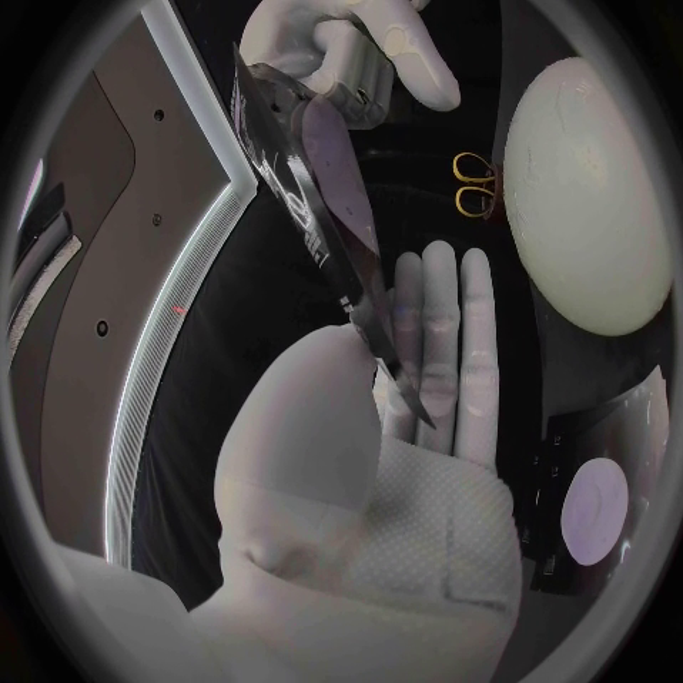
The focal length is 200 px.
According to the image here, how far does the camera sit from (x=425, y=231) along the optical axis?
743 millimetres

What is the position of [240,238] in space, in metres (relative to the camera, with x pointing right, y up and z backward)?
(-0.718, 0.582, -1.191)

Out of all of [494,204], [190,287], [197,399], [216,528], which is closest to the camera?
[494,204]

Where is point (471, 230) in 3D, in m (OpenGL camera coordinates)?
(0.560, 0.387, -0.672)

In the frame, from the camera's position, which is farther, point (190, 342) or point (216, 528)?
point (190, 342)

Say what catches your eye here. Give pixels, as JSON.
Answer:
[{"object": "packet", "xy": [293, 186]}]

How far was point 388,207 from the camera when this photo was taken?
2.765ft

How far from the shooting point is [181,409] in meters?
0.863

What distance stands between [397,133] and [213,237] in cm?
133.9

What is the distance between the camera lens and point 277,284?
2.996 ft

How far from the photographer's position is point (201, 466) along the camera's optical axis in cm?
70.8

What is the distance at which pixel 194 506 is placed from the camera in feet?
2.093

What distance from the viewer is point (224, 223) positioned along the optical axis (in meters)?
1.212

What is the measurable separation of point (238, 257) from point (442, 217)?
119.0cm

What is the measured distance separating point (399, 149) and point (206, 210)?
1.319 m

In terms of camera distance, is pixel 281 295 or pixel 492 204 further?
pixel 281 295

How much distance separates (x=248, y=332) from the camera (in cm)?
87.4

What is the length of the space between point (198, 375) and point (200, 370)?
2.7 centimetres
